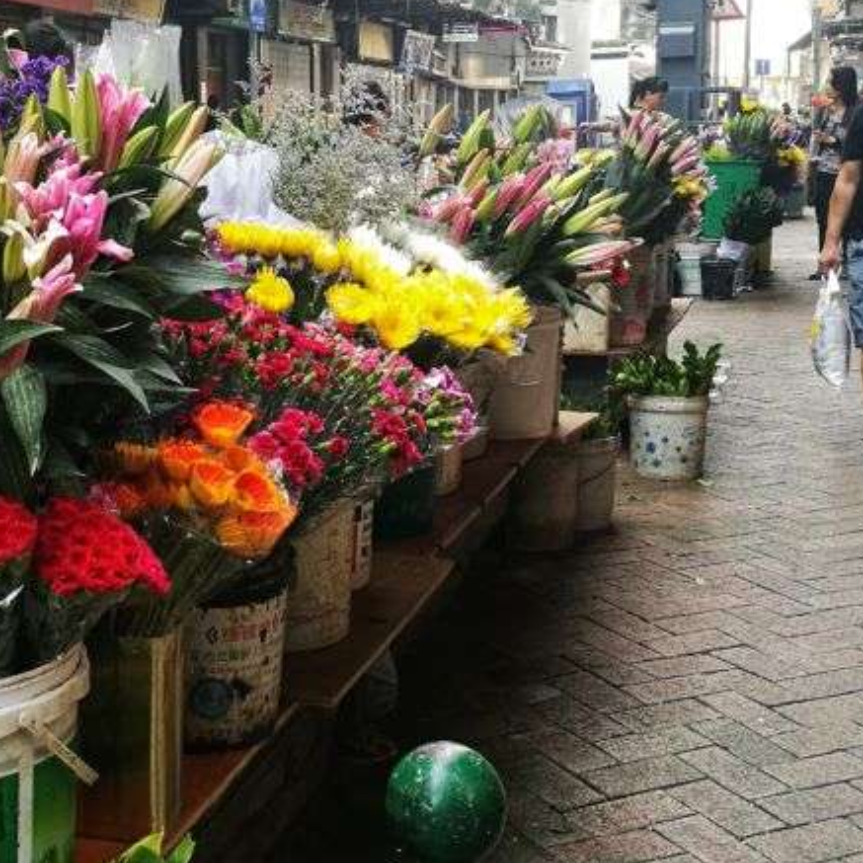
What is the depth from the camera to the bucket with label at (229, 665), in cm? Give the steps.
Edges: (240, 575), (234, 747)
Physical size parallel to the image plane ≈ 33.9 cm
Apparent size = sqrt((240 - 234)^2 + (747 - 575)^2) = 172 px
Focal length ≈ 1480 px
Depth = focal length * physical size / apparent size = 1480 * 33.9 / 172 = 291.7 cm
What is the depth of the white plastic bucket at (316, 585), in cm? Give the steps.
Edges: (328, 505), (313, 652)
Physical size parallel to the image plane ≈ 34.4 cm
Apparent size = sqrt((328 - 313)^2 + (652 - 505)^2) = 148 px
Depth = focal length * physical size / apparent size = 1480 * 34.4 / 148 = 344.0 cm
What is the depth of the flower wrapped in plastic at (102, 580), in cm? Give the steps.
Edges: (61, 497), (61, 652)
Physical size parallel to the image plane ≈ 22.5 cm
Apparent size = 652 - 497 = 155 px
Depth = focal length * physical size / apparent size = 1480 * 22.5 / 155 = 214.8 cm
